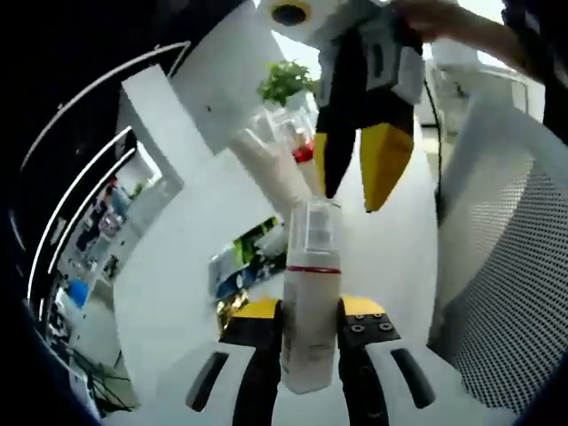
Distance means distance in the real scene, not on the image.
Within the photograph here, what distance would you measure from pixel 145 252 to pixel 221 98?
2.648 m

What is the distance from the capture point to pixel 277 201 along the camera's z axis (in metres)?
0.159

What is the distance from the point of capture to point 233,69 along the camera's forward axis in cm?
187.0

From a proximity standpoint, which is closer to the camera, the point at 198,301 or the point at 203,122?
the point at 198,301

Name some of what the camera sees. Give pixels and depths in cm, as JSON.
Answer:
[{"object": "tall white bottle", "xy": [311, 296], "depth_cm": 9.4}]

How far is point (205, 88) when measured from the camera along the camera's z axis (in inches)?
82.85

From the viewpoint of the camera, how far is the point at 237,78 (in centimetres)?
198.0

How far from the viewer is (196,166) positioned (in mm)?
2427

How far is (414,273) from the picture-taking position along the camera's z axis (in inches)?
6.79

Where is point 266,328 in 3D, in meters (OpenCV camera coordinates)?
(-0.016, 0.051, 0.075)

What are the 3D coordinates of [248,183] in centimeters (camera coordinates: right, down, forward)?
(-15.3, -10.0, 51.3)

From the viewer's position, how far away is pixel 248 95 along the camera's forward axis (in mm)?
2184

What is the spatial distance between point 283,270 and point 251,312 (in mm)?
165

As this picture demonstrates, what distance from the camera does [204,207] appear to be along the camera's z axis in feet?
1.791

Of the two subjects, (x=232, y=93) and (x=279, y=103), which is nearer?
(x=279, y=103)

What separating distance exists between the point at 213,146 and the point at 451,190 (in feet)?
11.401

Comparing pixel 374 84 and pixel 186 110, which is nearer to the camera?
pixel 374 84

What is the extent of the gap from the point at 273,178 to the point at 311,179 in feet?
0.173
